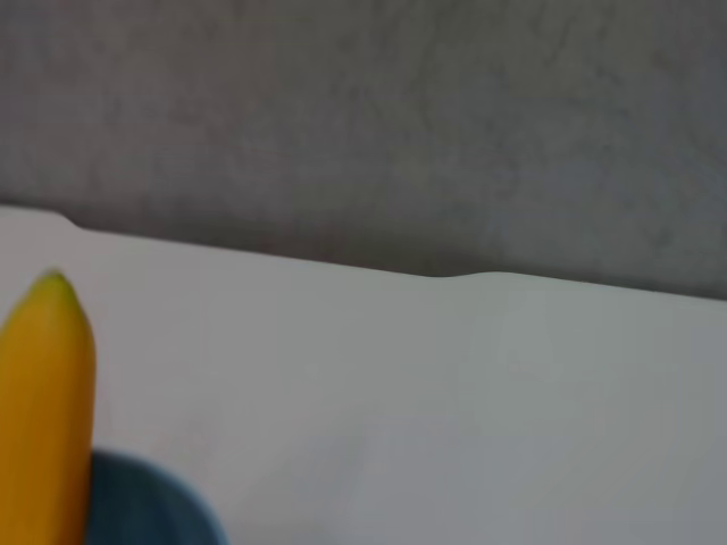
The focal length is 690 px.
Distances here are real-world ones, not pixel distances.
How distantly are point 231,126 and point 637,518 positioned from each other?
1.287ft

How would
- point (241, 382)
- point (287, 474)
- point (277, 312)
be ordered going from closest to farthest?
point (287, 474) < point (241, 382) < point (277, 312)

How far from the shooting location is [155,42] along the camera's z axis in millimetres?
518

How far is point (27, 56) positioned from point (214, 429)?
1.210 ft

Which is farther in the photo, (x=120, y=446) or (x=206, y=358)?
(x=206, y=358)

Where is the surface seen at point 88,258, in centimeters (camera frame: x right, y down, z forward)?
(-22.8, -1.3, 55.9)

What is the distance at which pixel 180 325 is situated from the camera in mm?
469

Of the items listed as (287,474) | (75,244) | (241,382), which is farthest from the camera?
(75,244)

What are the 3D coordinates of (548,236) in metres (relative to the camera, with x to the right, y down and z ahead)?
(0.133, -0.028, 0.519)

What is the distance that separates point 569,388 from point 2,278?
42.0 cm

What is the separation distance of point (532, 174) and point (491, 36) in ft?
0.331

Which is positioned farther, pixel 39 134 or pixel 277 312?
pixel 39 134

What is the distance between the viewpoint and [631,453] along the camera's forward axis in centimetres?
36.1

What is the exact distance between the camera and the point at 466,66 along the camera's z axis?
0.466 m

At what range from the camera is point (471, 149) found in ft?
1.629

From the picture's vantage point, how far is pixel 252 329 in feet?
1.518

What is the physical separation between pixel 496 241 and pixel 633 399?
0.567 ft

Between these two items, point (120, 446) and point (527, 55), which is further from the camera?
point (527, 55)

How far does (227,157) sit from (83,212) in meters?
0.168

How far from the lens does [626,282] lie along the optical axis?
0.524 metres

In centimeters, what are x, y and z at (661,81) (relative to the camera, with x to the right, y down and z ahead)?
(18.4, -12.3, 44.0)

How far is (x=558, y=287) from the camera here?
511 mm

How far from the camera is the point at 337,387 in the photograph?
40.7 cm
